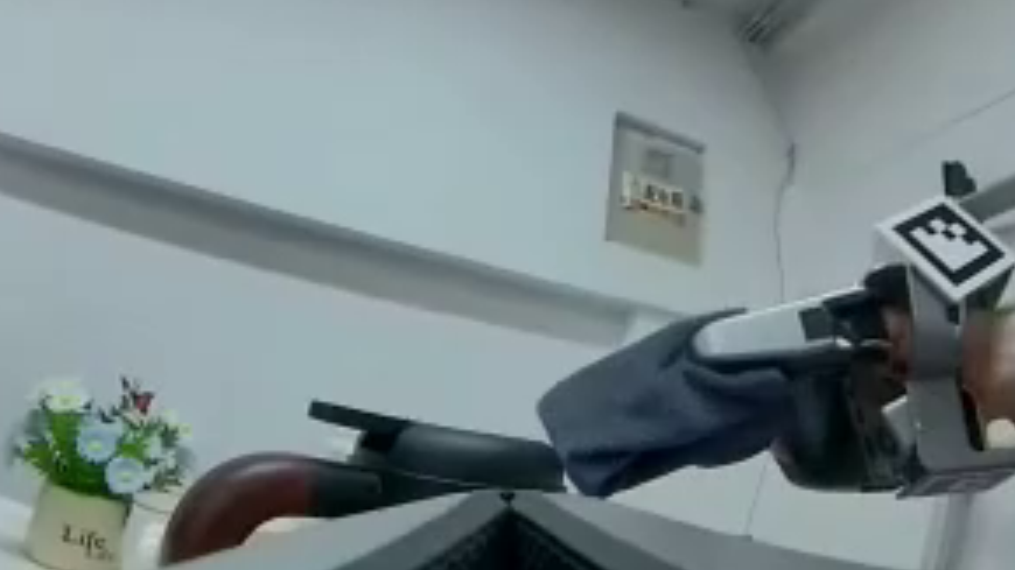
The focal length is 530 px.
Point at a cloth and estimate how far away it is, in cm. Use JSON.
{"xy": [645, 410], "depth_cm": 26.1}
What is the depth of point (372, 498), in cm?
18.0
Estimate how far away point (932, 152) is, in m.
1.614
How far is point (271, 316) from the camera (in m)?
1.606
